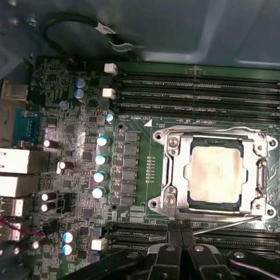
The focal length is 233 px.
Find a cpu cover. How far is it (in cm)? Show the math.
Position in the image: (175, 175)
Edge pixels: (163, 172), (267, 175)
Size in pixels = √((267 - 163)² + (175 - 172)²) = 104 px
True size ≈ 8.3 cm
Depth = focal length × true size / size in pixels = 233 × 8.3 / 104 = 18.6 cm
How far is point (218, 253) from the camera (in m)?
0.111
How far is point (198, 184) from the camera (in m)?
0.181
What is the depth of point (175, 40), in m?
0.169
